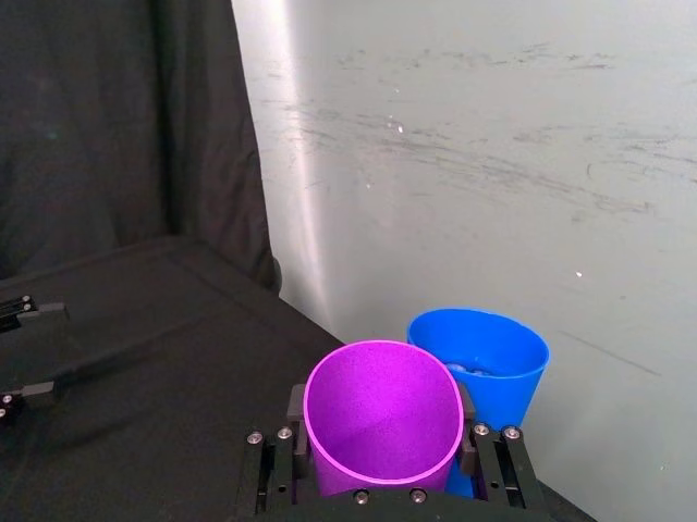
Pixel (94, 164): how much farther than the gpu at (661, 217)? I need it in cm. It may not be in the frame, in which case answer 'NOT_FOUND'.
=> NOT_FOUND
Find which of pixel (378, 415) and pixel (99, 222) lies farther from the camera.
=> Pixel (99, 222)
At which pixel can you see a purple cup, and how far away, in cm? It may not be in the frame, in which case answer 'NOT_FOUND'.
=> (382, 412), 17.0 cm
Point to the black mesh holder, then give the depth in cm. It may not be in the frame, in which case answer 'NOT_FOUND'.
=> NOT_FOUND
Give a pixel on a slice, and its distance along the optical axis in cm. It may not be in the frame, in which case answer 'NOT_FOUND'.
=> NOT_FOUND
